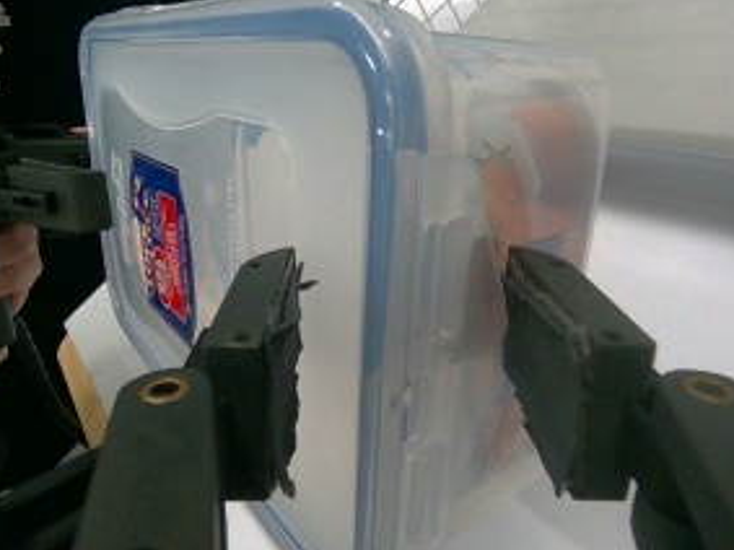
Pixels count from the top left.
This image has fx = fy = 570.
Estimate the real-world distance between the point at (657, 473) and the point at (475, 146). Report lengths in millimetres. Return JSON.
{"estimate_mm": 52}

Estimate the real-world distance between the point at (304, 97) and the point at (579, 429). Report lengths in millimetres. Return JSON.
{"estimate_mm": 67}

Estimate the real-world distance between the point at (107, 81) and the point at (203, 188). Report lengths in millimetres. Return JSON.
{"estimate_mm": 90}

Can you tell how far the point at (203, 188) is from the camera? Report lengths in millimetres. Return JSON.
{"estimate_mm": 169}

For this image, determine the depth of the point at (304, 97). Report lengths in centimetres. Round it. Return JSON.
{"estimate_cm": 10}

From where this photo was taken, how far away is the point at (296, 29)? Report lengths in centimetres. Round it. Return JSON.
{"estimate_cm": 9}

